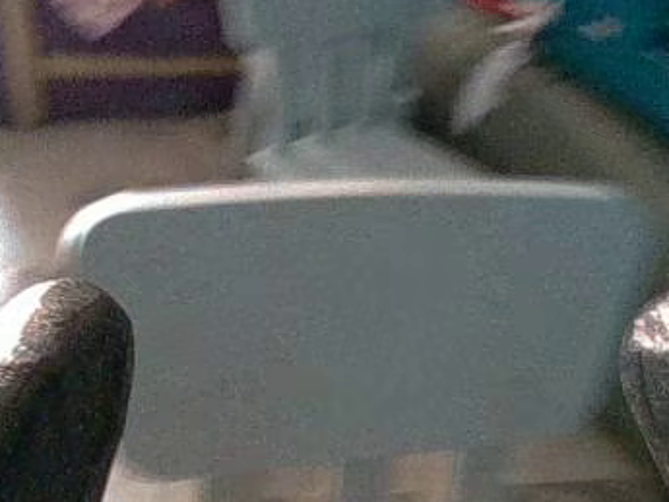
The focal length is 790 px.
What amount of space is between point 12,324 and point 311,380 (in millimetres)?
431

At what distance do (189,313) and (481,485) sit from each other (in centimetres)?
27.4

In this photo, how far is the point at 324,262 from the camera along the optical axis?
481 millimetres

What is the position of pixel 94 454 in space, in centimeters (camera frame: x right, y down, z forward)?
(-2.7, 2.3, 8.8)

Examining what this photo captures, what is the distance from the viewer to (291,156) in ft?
4.201

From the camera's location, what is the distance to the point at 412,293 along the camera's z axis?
50.3 centimetres

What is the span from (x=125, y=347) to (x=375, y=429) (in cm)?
45.7

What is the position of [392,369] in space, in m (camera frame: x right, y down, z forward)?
(0.038, 0.078, 0.523)

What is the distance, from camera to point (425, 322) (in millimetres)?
515

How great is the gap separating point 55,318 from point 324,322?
1.349 feet

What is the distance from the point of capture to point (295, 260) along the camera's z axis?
1.559 ft

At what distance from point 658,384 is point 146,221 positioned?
38.1cm

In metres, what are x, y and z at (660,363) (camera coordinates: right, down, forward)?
(0.040, 0.014, 0.096)

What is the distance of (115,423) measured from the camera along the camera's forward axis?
9.6 centimetres

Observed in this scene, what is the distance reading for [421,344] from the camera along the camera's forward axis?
0.521m

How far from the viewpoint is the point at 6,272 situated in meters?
1.420

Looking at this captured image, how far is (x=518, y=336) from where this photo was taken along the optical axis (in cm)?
54.0
